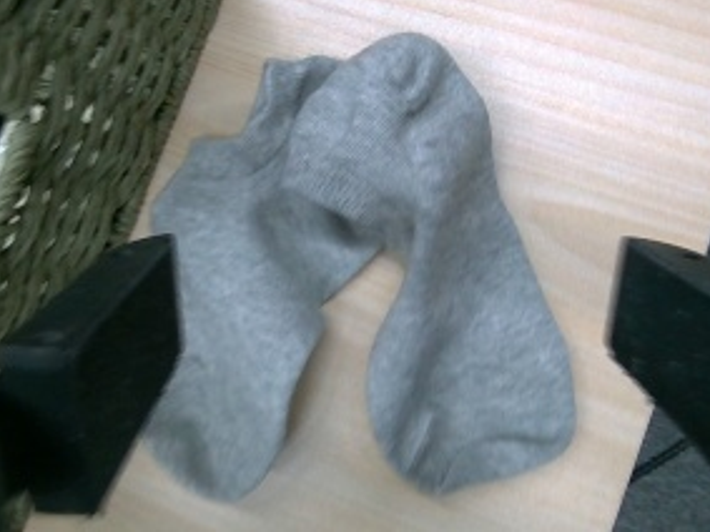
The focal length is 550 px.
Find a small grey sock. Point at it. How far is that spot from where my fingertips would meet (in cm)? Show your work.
Where the fingertips would meet: at (388, 262), depth ~ 11.2 cm
Small grey sock: at (470, 375), depth ~ 18.6 cm
Ahead = object depth - fingertip depth = 18.6 - 11.2 = 7.4 cm
Right of the fingertips ~ 3.4 cm
Down from the fingertips ~ 4.3 cm
Distance = sqrt(ahead**2 + right**2 + down**2) = sqrt(7.4**2 + 3.4**2 + 4.3**2) = 9.2 cm
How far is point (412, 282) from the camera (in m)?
0.174
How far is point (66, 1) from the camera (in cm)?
13.6
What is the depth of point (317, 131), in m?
0.175
